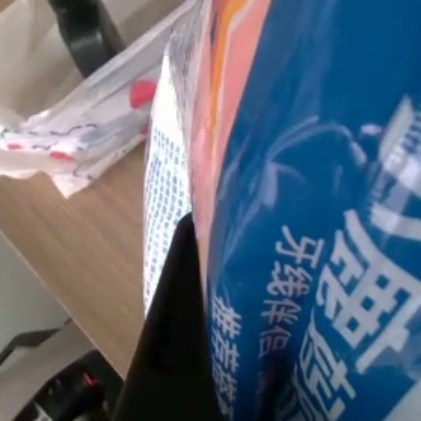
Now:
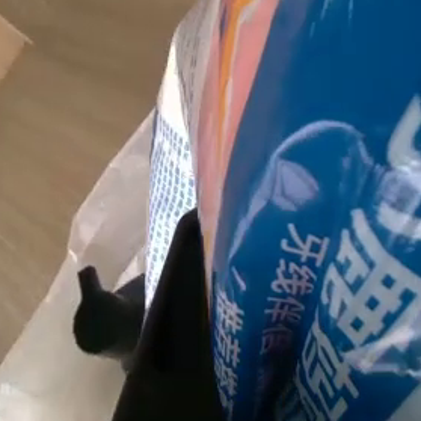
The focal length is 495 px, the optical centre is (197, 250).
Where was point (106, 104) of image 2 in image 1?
out of view
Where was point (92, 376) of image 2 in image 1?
[17, 90]
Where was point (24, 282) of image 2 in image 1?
out of view
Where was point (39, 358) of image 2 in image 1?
out of view
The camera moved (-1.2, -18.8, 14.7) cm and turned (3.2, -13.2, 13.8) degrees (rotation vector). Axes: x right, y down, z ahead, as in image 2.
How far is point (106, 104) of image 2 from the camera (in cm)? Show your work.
Match in image 1: out of view, so can't triangulate
Depth by eye ≈ 47.9 cm
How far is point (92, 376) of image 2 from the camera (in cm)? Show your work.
Match in image 1: (17, 90)
Lens distortion: small
Corrected for the turn = (17, 90) rotated by (-3.2, 13.2, -13.8) degrees = (112, 159)
Shift in y = 159 - 376 = -217 px
Pixels from centre = 159 - 250 = -91 px
Depth = (focal length * move down - pixels from centre * move ahead) / shift = (495 * (-18.8) - (-91) * 14.7) / (-217) = (-9306 - (-1337.7)) / (-217) = -7968.3 / (-217) = 36.7 cm
